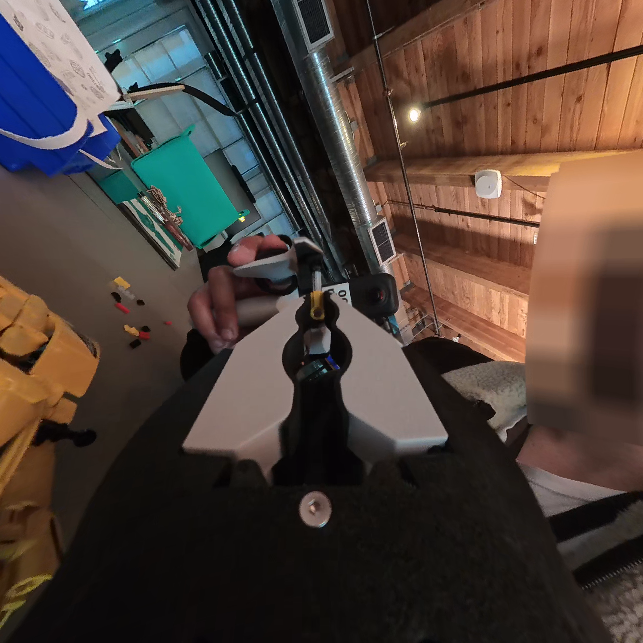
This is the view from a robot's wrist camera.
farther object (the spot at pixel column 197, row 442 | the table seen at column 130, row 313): The table seen at column 130, row 313
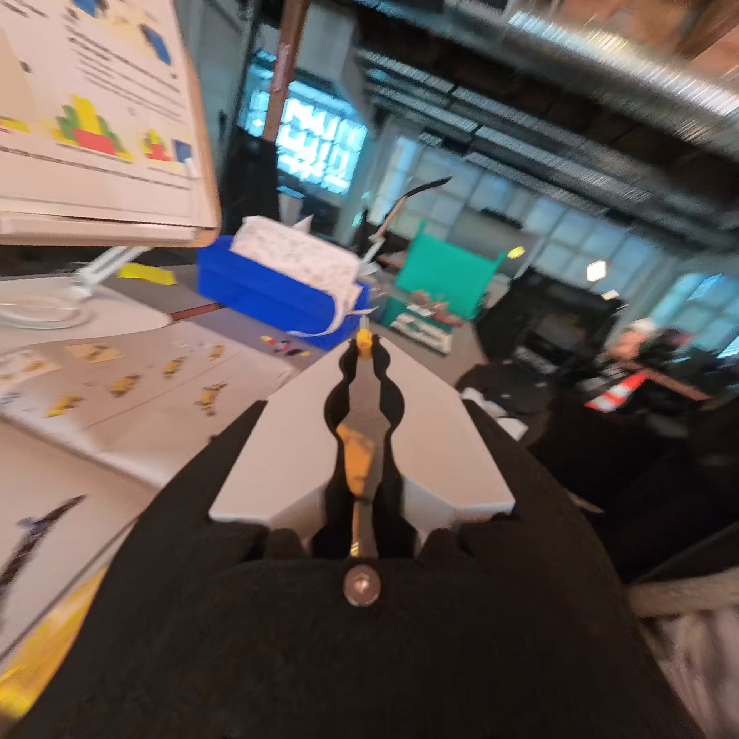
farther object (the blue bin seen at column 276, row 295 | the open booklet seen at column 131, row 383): The blue bin
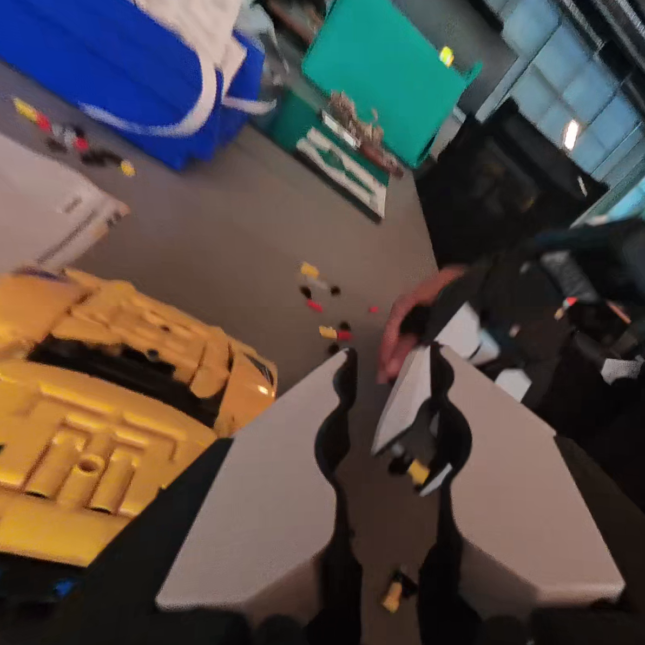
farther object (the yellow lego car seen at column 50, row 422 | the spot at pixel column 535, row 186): The spot at pixel column 535, row 186
